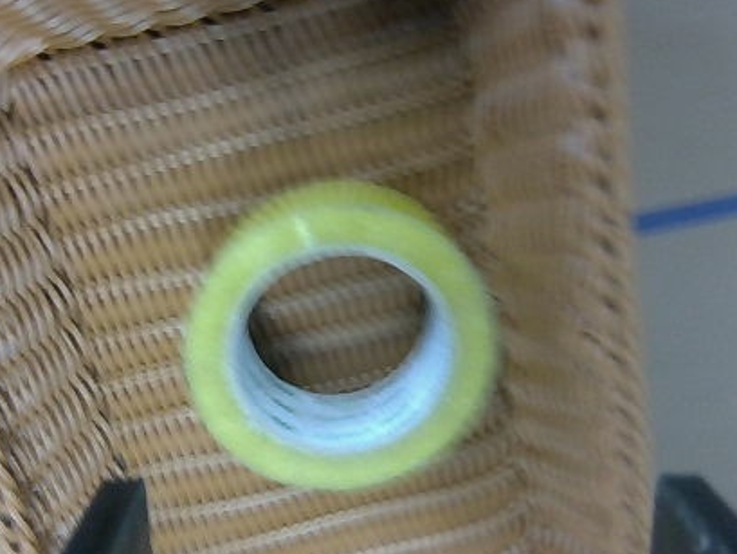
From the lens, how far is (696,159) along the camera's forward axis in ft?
1.133

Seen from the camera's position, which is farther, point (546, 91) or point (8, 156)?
point (8, 156)

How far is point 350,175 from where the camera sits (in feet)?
1.071

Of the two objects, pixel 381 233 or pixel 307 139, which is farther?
pixel 307 139

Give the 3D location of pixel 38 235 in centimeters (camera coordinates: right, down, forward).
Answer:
(-12.6, -1.6, 31.8)

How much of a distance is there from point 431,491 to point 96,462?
144mm

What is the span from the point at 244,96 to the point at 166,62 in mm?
30

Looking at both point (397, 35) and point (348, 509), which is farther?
point (348, 509)

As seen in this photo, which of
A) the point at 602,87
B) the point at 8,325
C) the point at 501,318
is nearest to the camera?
the point at 602,87

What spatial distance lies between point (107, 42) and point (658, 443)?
0.287 m

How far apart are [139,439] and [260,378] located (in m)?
0.066

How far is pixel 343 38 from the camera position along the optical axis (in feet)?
1.019

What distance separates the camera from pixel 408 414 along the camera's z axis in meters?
0.313

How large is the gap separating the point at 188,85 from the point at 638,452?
212 mm

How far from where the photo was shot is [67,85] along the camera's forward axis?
309 millimetres

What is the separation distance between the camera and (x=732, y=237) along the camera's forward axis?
0.356 meters

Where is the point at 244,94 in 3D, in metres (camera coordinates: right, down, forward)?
(-0.046, -0.068, 0.314)

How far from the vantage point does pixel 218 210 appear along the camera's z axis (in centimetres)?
32.6

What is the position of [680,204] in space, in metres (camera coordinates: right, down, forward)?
(0.127, -0.029, 0.350)

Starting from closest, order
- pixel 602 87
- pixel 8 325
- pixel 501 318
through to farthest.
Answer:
pixel 602 87, pixel 8 325, pixel 501 318

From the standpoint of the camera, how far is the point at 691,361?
1.221ft

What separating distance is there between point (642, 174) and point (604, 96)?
0.088 m

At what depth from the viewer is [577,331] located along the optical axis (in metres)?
0.308
